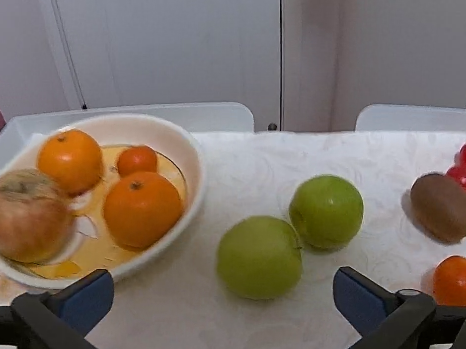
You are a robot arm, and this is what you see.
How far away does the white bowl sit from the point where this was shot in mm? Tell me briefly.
That's 346 mm.
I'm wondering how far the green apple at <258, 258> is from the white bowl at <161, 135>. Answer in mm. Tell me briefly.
About 178 mm apart.
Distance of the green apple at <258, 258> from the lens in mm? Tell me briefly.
Estimated at 216 mm.
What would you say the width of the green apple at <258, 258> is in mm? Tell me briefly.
52 mm or so.
